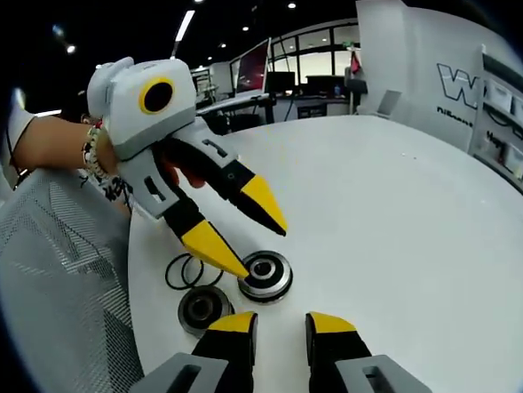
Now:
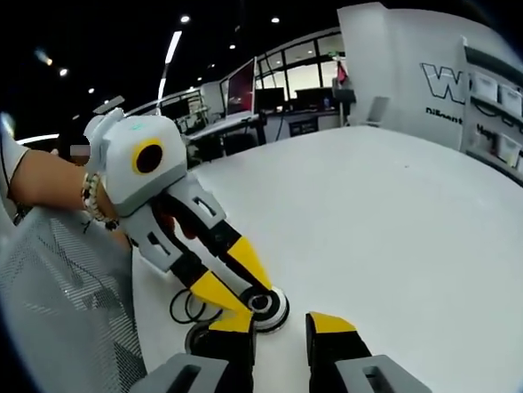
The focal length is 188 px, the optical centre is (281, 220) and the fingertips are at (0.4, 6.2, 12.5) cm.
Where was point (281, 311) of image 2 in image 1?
[284, 280]
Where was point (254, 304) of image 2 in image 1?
[256, 270]
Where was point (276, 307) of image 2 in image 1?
[279, 275]
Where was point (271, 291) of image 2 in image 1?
[276, 257]
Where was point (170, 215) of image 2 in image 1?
[174, 165]
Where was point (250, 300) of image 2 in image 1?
[253, 265]
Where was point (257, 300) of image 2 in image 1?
[259, 265]
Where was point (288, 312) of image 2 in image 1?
[291, 282]
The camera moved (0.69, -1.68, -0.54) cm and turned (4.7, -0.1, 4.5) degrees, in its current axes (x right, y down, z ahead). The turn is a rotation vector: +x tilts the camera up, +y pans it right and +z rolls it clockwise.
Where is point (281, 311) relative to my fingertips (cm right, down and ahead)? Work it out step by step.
Same point in image 1: (284, 280)
Lens distortion: too large to triangulate
Depth by eye ≈ 13.5 cm
Right of the camera ≈ -0.1 cm
Down from the camera ≈ 7.1 cm
Offset = (right, down, depth) - fingertips = (-0.1, 7.1, 13.5) - (0.4, 6.2, 12.5) = (-0.5, 0.9, 1.0) cm
If I closed now, would that point be between the fingertips? maybe
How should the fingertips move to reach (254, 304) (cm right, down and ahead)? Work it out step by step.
Same point in image 1: (256, 270)
Lens distortion: too large to triangulate
Depth by eye ≈ 14.0 cm
Right of the camera ≈ -2.2 cm
Down from the camera ≈ 6.7 cm
Offset = (right, down, depth) - fingertips = (-2.2, 6.7, 14.0) - (0.4, 6.2, 12.5) = (-2.6, 0.5, 1.5) cm
If I closed now, would that point be between the fingertips? maybe
